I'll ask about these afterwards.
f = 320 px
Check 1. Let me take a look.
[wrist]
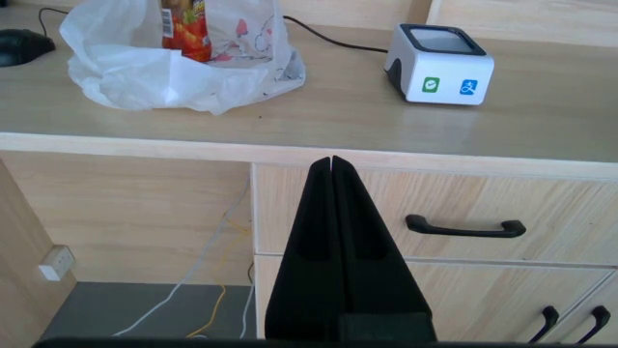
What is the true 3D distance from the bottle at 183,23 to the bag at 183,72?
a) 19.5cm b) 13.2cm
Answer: a
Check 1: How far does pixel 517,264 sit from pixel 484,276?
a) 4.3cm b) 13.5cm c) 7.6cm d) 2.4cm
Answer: a
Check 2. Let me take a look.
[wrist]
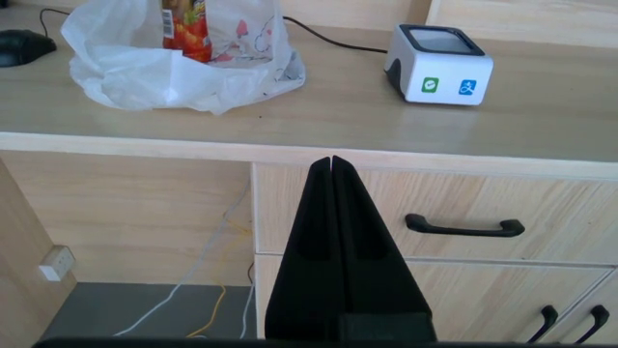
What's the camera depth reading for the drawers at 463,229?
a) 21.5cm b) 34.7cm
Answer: b
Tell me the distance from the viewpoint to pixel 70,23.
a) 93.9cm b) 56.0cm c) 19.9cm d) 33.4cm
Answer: d
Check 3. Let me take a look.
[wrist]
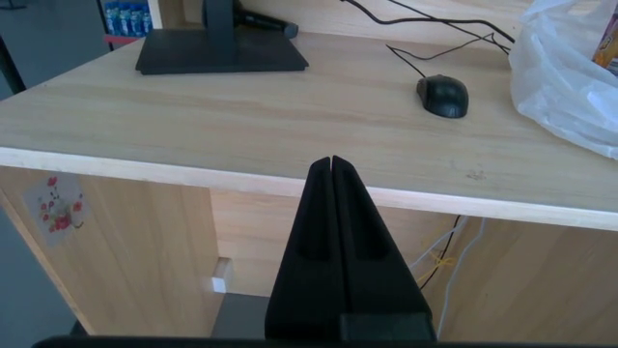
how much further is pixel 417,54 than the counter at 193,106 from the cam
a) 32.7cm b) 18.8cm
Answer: b
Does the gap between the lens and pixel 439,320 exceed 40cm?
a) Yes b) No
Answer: a
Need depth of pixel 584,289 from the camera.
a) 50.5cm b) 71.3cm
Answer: a
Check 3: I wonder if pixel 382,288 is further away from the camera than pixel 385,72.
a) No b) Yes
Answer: a
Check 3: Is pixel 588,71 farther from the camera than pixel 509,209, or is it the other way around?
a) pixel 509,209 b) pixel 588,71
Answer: b
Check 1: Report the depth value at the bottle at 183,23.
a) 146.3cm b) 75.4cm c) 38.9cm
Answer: c
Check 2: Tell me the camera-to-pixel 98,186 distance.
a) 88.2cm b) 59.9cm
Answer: a
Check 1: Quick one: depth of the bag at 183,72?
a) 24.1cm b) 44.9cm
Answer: a
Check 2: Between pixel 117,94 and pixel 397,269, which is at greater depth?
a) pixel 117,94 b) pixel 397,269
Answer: a
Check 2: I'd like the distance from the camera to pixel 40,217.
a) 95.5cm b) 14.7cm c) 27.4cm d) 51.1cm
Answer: a
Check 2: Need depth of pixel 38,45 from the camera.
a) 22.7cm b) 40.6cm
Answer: b
